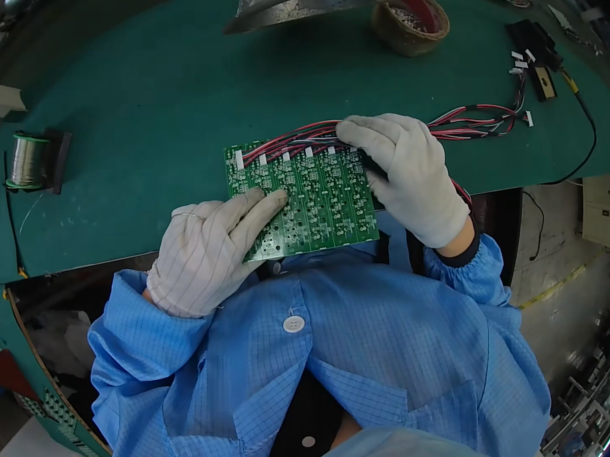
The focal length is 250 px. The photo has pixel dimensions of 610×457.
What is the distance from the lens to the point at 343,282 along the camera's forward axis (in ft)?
0.89

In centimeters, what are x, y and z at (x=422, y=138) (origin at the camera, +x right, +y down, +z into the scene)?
(11.1, -8.4, 20.9)

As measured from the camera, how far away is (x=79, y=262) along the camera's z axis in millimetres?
261

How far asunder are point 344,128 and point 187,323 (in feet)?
0.78

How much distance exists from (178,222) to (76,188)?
22.6 centimetres

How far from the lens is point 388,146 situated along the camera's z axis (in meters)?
0.20

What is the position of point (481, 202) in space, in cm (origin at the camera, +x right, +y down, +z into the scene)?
(74.0, -11.3, 86.9)

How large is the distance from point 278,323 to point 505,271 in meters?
0.97

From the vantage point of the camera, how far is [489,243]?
262 millimetres

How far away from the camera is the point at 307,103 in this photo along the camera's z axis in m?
0.25

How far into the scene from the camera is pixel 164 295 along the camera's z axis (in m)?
0.21

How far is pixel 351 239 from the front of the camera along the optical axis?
241mm

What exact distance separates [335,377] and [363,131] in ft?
0.68

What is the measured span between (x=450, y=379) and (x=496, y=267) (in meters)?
0.15

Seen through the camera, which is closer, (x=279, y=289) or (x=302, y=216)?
(x=302, y=216)

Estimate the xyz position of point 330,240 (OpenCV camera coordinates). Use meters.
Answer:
(0.025, 0.011, 0.242)

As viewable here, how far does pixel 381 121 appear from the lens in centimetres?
21.1

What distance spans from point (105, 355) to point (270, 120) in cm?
32.9

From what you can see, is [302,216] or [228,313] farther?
[228,313]

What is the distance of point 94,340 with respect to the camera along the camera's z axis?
19.6cm
